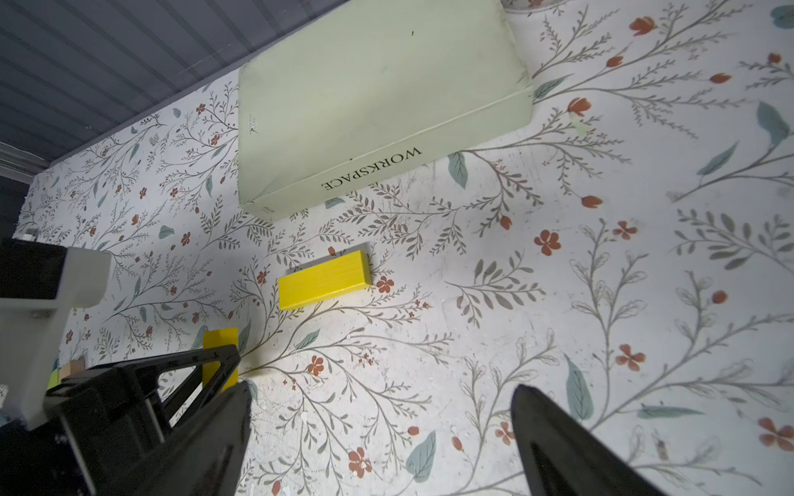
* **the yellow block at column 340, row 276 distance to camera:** 24.2 cm
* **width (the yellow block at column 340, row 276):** 3.1 cm
